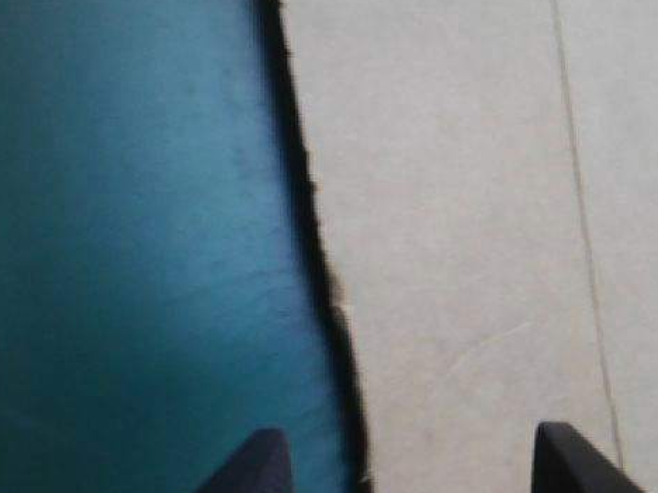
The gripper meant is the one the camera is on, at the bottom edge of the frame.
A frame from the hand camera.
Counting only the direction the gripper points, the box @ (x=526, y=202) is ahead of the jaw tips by one hundred thirty-four millimetres.
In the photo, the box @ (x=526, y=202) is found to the right of the gripper.
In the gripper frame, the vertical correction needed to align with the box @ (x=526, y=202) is sixteen millimetres up.
